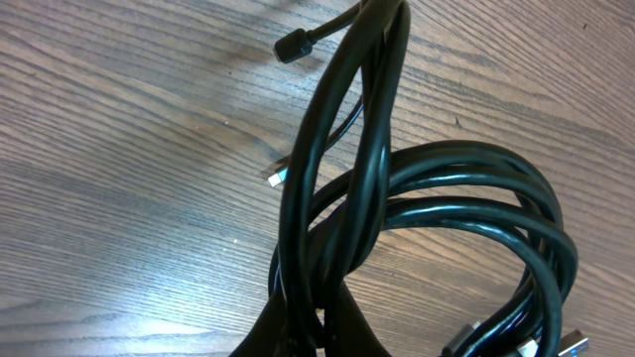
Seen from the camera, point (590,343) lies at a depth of 0.385 m.
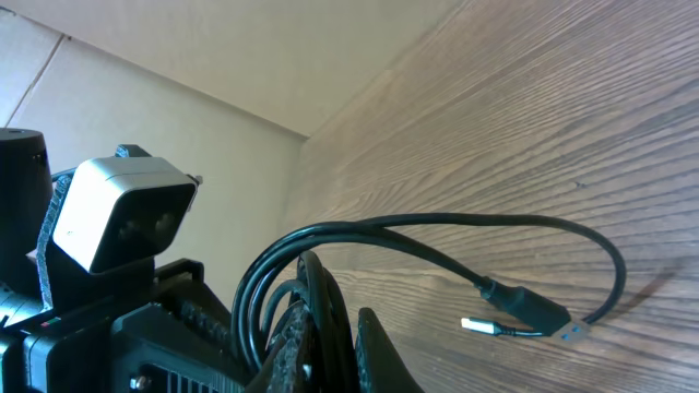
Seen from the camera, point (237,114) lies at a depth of 1.001 m.
